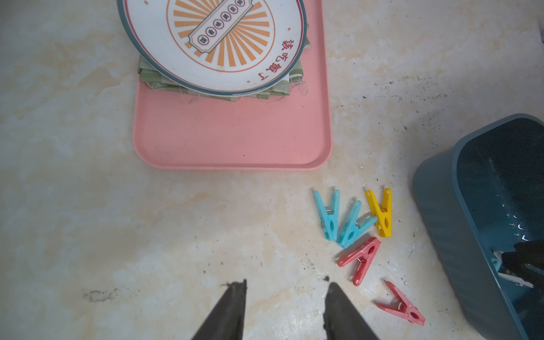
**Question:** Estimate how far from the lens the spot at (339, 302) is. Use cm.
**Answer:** Roughly 7.7 centimeters

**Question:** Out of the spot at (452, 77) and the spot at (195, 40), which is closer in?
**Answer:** The spot at (195, 40)

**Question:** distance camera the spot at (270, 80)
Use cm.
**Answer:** Roughly 21.5 centimeters

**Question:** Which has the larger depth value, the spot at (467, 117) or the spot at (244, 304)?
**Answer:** The spot at (467, 117)

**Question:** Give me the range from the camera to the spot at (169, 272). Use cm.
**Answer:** Roughly 19.1 centimeters

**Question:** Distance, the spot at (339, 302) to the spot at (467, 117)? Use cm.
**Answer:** Roughly 35.4 centimeters

